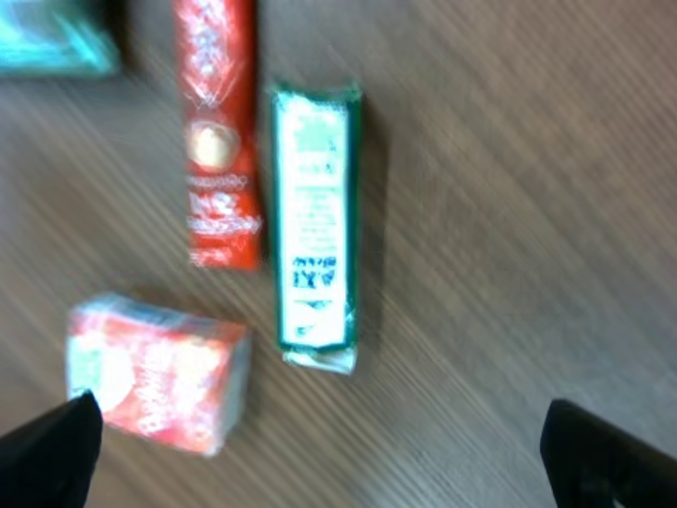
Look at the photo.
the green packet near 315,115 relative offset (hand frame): left by 0 inches, then up by 2 inches, then forward by 3 inches
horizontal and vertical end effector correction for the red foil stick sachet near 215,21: left by 2 inches, then up by 3 inches
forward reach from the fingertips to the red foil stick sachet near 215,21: 5 inches
